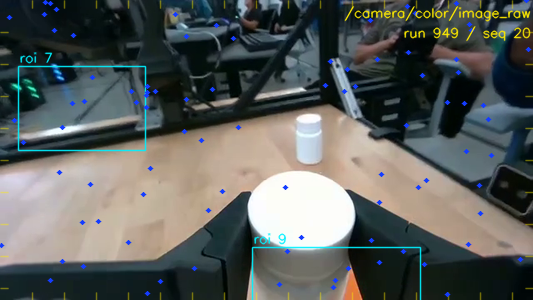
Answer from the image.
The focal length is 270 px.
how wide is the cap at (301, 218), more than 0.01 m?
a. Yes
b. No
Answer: a.
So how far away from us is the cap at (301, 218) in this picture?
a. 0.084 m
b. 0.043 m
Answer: a.
